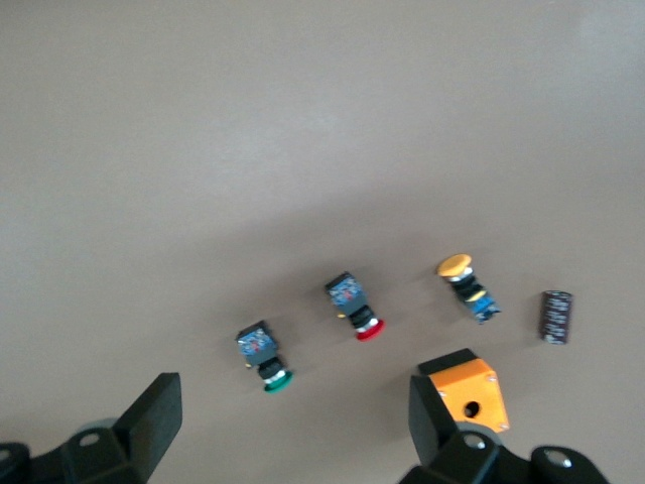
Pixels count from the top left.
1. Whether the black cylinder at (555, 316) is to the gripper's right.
Yes.
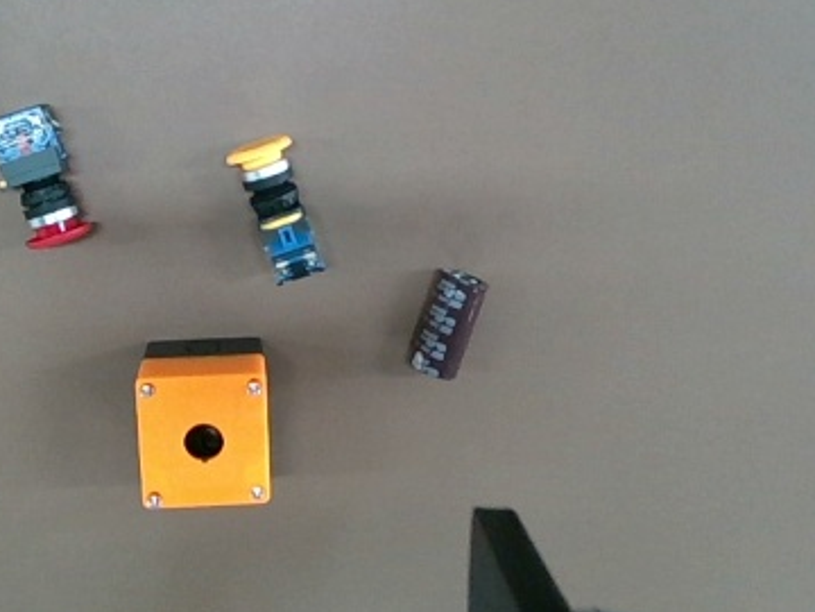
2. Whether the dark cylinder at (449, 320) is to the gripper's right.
Yes.
